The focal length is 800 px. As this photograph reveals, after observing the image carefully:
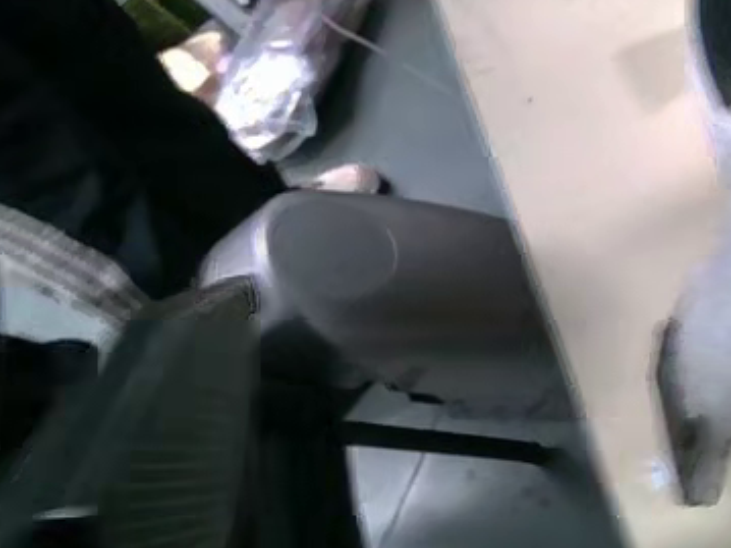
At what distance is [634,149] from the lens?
16.0 centimetres

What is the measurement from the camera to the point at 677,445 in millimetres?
116

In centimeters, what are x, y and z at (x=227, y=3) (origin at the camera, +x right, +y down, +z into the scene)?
(-19.6, -38.7, 113.6)

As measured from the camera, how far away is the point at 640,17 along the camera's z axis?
170 mm

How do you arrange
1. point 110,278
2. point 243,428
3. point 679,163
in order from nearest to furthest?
point 243,428, point 679,163, point 110,278

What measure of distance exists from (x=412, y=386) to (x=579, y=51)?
20.2 centimetres

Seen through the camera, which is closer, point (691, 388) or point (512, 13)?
point (691, 388)

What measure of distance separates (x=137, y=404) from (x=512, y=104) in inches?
5.16

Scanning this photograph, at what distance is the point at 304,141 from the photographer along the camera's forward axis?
3.665ft

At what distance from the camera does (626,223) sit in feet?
0.511

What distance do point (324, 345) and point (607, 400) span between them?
188 mm

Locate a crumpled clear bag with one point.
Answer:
(286, 68)

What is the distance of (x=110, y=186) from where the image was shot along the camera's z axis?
70.3 cm

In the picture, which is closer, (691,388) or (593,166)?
(691,388)

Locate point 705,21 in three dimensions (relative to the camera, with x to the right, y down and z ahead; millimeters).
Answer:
(65, -48, 142)

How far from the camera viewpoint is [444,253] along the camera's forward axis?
0.355 m

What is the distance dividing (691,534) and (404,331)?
210 mm

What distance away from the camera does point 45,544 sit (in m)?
0.067
